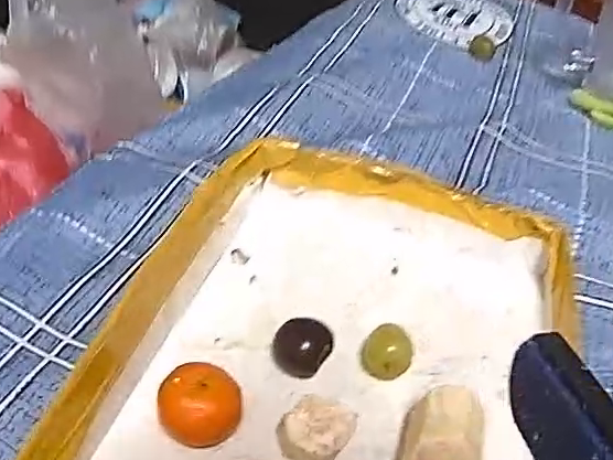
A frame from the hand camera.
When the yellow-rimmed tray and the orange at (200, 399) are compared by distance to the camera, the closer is the orange.
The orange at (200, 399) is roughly 0.034 metres across.
